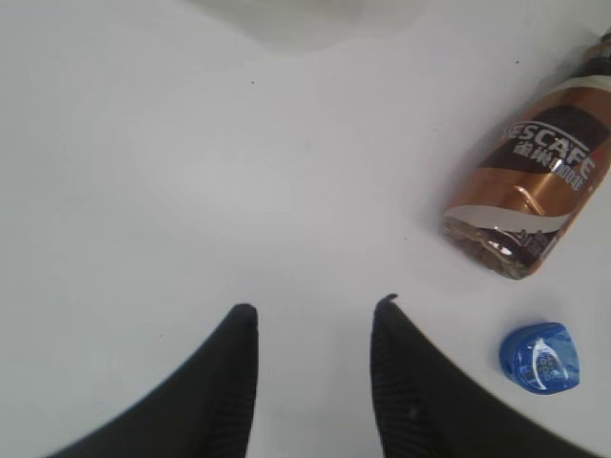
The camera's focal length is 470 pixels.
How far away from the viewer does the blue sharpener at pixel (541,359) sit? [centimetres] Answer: 26.9 centimetres
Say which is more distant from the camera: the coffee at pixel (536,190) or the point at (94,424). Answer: The point at (94,424)
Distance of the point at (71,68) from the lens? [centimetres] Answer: 29.5 centimetres
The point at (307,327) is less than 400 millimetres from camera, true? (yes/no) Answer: Yes
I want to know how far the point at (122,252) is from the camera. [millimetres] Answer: 288 millimetres
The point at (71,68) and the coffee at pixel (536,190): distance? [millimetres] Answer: 278 millimetres
